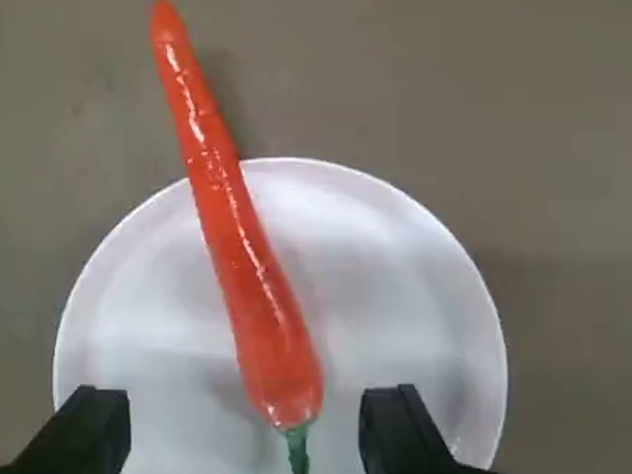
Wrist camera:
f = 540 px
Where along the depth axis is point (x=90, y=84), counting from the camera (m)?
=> Point (x=90, y=84) sits about 0.226 metres away.
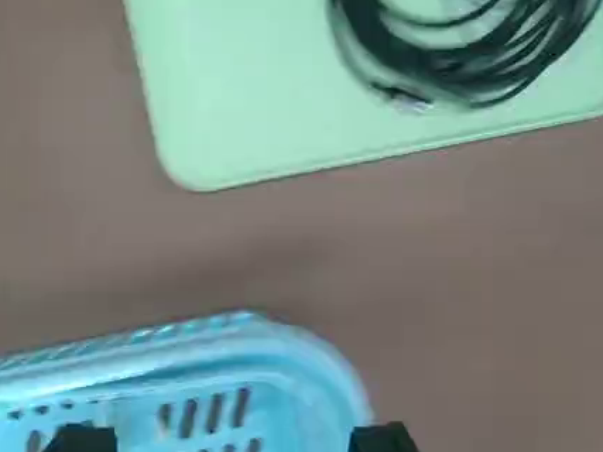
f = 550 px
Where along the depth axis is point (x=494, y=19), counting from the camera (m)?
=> Point (x=494, y=19) sits about 0.438 metres away.
